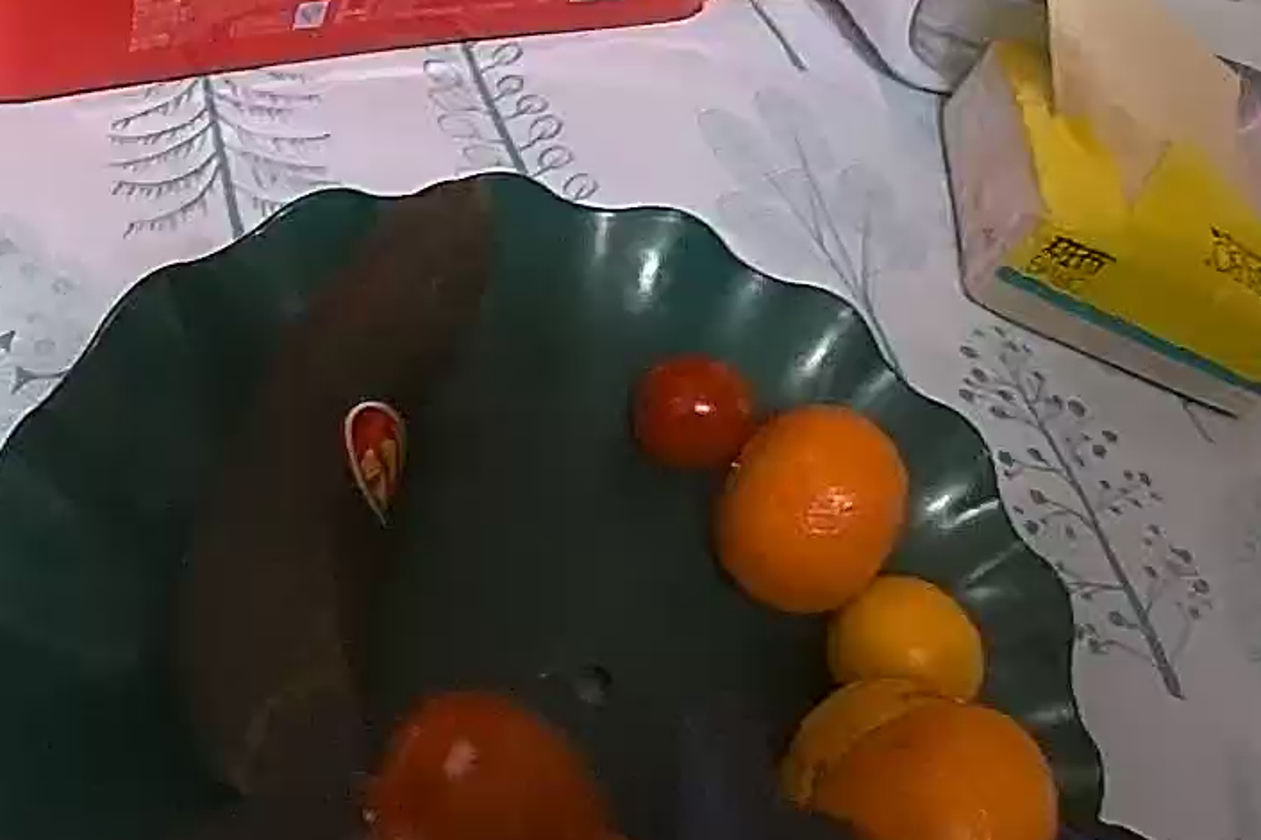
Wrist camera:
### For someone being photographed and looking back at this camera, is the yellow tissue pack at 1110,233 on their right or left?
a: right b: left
b

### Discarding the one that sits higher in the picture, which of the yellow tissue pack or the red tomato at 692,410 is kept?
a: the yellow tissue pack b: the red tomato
b

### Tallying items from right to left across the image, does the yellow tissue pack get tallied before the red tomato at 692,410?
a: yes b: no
a

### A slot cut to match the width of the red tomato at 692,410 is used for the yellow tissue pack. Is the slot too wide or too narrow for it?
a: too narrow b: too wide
a

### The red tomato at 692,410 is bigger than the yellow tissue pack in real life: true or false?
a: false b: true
a

